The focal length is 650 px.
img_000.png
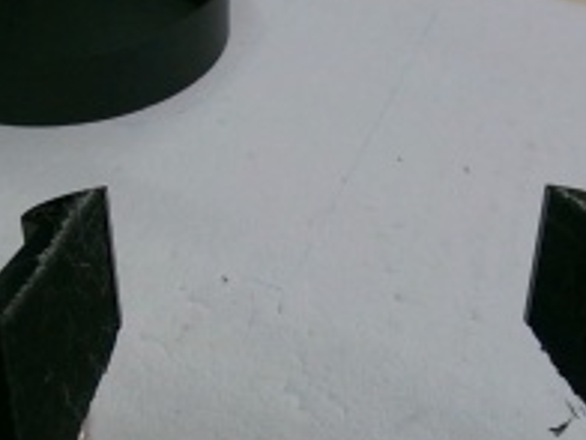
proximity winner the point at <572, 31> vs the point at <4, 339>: point at <4, 339>
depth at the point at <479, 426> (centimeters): 17.5
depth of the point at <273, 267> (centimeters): 21.2
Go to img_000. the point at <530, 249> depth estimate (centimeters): 22.4
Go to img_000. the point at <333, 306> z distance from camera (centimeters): 20.2
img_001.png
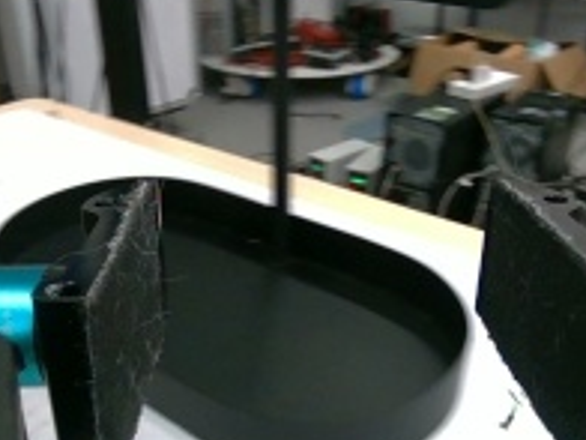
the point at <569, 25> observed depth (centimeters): 302.6
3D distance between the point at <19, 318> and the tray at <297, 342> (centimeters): 27.0
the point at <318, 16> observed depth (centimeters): 329.2
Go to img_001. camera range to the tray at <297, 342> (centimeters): 34.3
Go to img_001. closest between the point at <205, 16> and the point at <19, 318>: point at <19, 318>
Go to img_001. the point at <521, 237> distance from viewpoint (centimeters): 10.2
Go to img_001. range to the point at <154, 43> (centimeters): 242.2
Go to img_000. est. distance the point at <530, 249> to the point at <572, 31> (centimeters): 16.6
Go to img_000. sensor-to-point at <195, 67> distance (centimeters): 28.2
